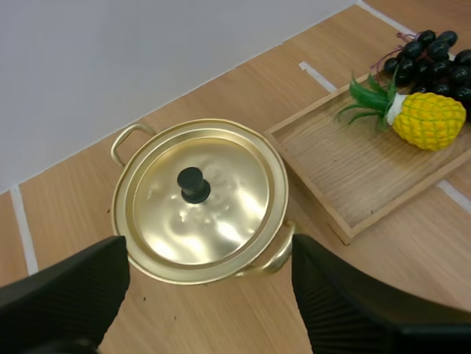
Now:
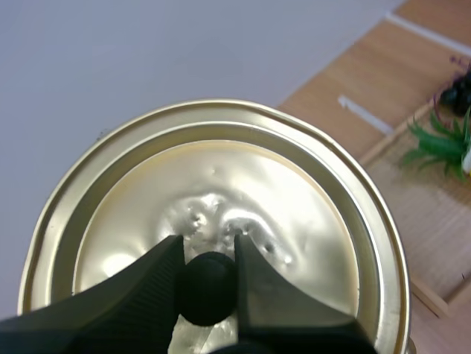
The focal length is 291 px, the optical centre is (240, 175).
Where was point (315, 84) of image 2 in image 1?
[282, 49]
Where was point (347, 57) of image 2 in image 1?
[315, 31]
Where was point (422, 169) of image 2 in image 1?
[357, 125]
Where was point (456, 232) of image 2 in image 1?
[374, 177]
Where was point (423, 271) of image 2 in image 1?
[339, 205]
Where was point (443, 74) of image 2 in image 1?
[393, 54]
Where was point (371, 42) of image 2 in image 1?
[339, 21]
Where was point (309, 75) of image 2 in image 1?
[278, 40]
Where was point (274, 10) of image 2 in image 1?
out of view
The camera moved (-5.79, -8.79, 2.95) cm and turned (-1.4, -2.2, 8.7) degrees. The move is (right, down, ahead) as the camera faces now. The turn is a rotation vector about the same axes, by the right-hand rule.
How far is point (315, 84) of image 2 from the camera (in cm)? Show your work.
Same point in image 1: (282, 49)
Lens distortion: small
Corrected for the turn = (282, 49) rotated by (1.4, 2.2, -8.7) degrees = (274, 34)
Disparity in y = 34 - 84 = -50 px
Pixels from centre = 34 - 175 = -141 px
Depth = (focal length * move down - pixels from centre * move ahead) / disparity = (291 * (-8.79) - (-141) * 2.95) / (-50) = (-2557.89 - (-415.95)) / (-50) = -2141.94 / (-50) = 42.8 cm
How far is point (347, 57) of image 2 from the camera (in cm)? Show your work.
Same point in image 1: (315, 31)
Lens distortion: small
Corrected for the turn = (315, 31) rotated by (1.4, 2.2, -8.7) degrees = (304, 10)
Disparity in y = 10 - 57 = -47 px
Pixels from centre = 10 - 175 = -165 px
Depth = (focal length * move down - pixels from centre * move ahead) / disparity = (291 * (-8.79) - (-165) * 2.95) / (-47) = (-2557.89 - (-486.75)) / (-47) = -2071.14 / (-47) = 44.1 cm
